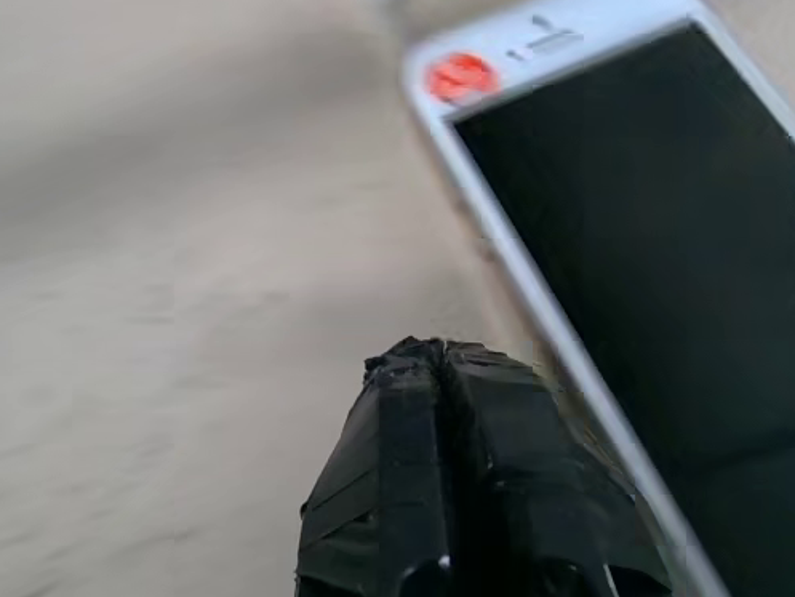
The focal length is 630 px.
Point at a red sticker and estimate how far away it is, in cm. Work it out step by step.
Position in the image: (459, 76)
Edge pixels: (427, 85), (491, 67)
Size in pixels = sqrt((491 - 427)^2 + (85 - 67)^2) = 66 px
True size ≈ 1.3 cm
Depth = focal length * true size / size in pixels = 630 * 1.3 / 66 = 12.4 cm
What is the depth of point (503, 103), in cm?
12.2
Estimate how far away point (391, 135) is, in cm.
12.6
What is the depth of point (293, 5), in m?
0.137
